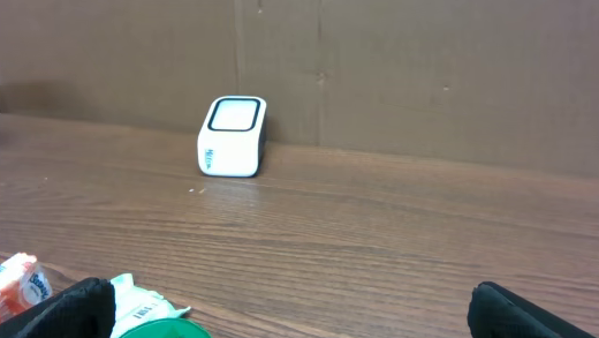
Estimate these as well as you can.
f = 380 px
From the viewpoint of this photo, pixel column 403, row 194 is 51 centimeters away.
The distance from the camera to pixel column 338, row 262 is 39 centimeters.
Between pixel column 508, row 54 and pixel column 425, row 323, the one more in the foreground is pixel column 425, row 323.
Pixel column 240, row 132 and pixel column 425, row 323 sit about 35 centimeters from each other.
